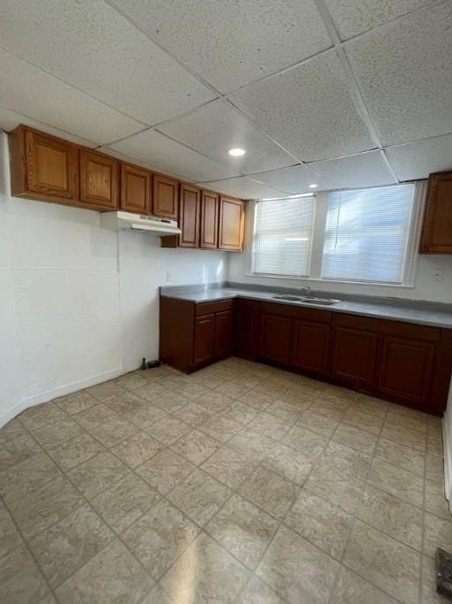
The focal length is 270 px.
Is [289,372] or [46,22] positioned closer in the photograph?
[46,22]

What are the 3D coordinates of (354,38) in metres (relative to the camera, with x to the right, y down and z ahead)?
(0.52, -1.07, 1.11)

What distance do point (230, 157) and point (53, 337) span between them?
7.73 ft

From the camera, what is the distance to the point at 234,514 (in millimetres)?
1552

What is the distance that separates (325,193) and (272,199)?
779mm

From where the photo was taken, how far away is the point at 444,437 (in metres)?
2.30

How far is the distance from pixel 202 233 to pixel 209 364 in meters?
1.74

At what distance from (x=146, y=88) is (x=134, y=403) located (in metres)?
2.47

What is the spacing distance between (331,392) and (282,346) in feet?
2.53

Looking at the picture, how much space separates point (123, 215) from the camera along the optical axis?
2.53m

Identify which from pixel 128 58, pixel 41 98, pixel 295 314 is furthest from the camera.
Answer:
pixel 295 314

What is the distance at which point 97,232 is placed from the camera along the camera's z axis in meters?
2.76

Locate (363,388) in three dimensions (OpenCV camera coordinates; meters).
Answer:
(1.48, 0.92, 3.01)

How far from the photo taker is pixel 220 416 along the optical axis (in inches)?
98.2

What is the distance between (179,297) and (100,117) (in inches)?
78.7

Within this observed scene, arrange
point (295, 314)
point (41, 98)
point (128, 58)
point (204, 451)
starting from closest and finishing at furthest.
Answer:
point (128, 58) < point (41, 98) < point (204, 451) < point (295, 314)

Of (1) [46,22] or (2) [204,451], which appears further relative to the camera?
(2) [204,451]

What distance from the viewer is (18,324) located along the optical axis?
2.31m

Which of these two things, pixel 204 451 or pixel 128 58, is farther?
pixel 204 451

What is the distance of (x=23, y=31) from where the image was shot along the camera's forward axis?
3.60 feet

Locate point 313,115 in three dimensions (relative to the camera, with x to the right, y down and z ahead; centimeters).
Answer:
(55, -117, 171)

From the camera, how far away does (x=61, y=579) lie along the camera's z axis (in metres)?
1.20

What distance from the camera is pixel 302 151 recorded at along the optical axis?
7.49ft
